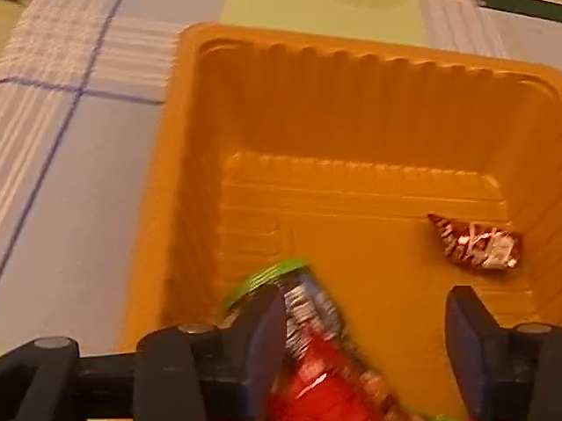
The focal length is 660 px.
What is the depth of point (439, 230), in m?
0.33
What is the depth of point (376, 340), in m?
0.29
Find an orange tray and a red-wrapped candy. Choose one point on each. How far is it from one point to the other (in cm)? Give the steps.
Orange tray: at (378, 64), depth ~ 34.0 cm
Red-wrapped candy: at (475, 244), depth ~ 32.0 cm
Offset in the image plane ~ 10.3 cm
Depth offset = 34.0 - 32.0 = 2.0 cm
Total distance = sqrt(offset in the image plane**2 + depth offset**2) = sqrt(10.3**2 + 2.0**2) = 10.5 cm
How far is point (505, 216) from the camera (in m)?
0.36
